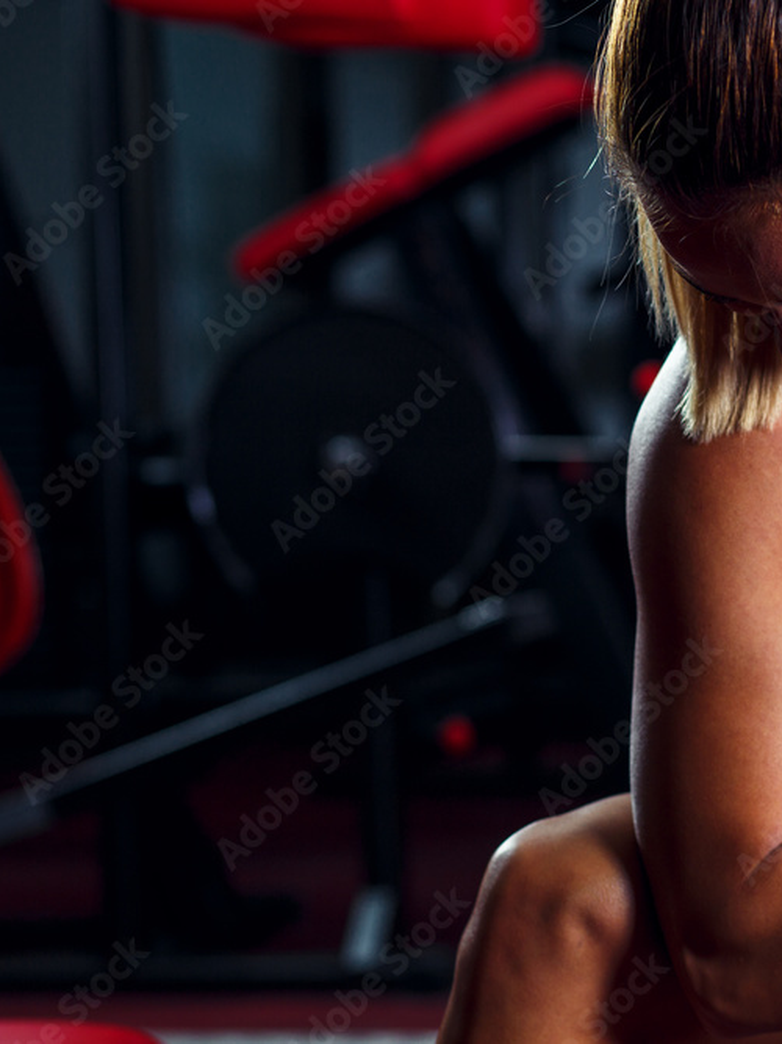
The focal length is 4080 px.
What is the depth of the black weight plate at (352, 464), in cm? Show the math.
Endpoints: (202, 454), (501, 454)
Actual span ~ 27.3 cm
Span in the image = 501 - 202 = 299 px
Distance = focal length * actual span / span in the image = 4080 * 27.3 / 299 = 372.5 cm
